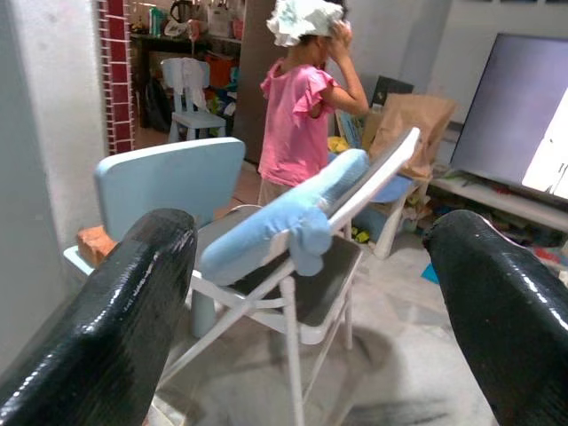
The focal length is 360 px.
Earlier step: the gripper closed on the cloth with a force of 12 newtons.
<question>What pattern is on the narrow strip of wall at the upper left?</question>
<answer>It has a grid of dark red tiles separated by pale lines.</answer>
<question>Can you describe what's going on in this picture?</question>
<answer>A child is standing in a cluttered room, behind a folding chair with a light blue cloth draped over its back. There are other light blue chairs around, a large screen on the right and shelves of household items in the background. Two shiny black gripper fingers reach in from the bottom corners.</answer>
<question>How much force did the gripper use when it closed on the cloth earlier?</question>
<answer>It used a force of 12 newtons.</answer>
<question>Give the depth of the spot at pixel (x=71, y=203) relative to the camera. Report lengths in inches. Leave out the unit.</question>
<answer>36.7</answer>
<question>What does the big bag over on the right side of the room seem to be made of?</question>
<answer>It looks like it's made of brown paper.</answer>
